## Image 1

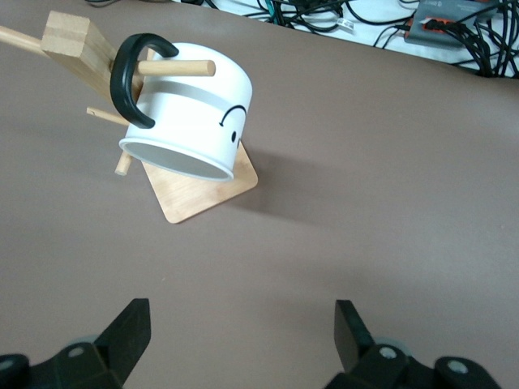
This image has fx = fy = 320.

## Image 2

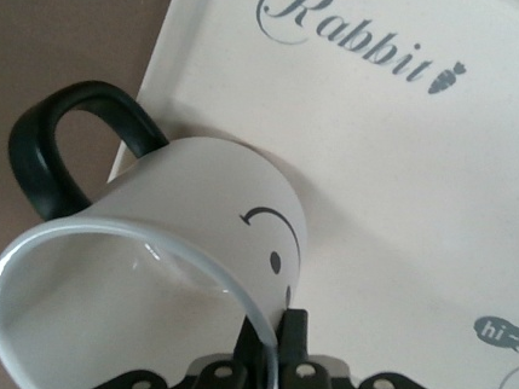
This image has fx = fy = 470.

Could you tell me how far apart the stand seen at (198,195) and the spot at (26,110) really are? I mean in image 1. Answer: 0.338 meters
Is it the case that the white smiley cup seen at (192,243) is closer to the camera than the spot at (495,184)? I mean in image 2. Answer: yes
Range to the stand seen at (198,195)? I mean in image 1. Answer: 0.508 meters
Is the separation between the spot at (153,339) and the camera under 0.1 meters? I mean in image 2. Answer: no
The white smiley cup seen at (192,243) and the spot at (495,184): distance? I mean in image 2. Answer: 0.136 meters
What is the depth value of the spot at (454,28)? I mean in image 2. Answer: 0.173 meters
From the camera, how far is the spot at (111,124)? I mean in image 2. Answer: 0.186 meters
